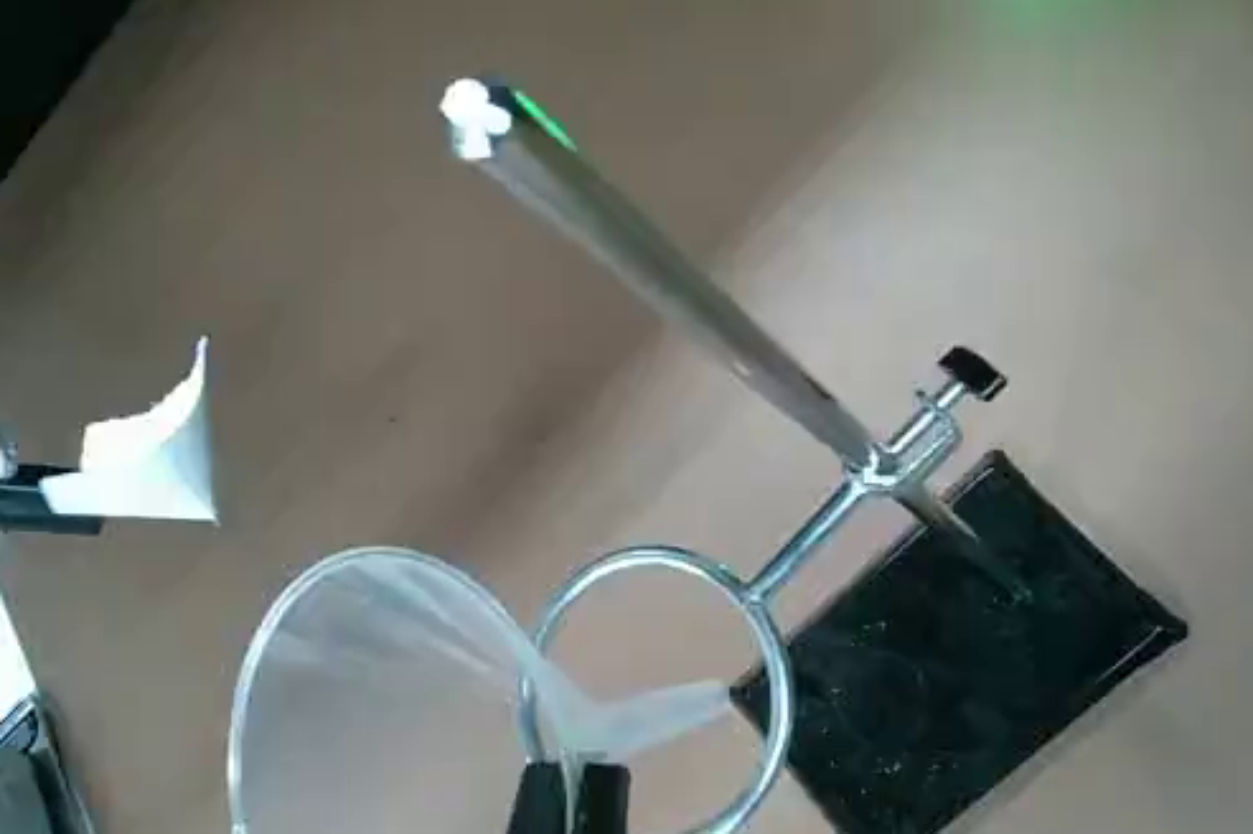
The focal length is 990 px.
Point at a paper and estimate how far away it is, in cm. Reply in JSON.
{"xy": [146, 464], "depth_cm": 35.3}
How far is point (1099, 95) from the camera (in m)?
0.563
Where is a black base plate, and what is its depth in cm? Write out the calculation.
Location: (936, 680)
Edges: (800, 781), (1089, 543)
Size in pixels = √((1089 − 800)² + (781 − 543)²) = 374 px
True size ≈ 20.1 cm
Depth = focal length × true size ÷ size in pixels = 990 × 20.1 ÷ 374 = 53.2 cm
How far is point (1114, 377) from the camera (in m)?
0.530
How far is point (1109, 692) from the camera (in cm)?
50.0
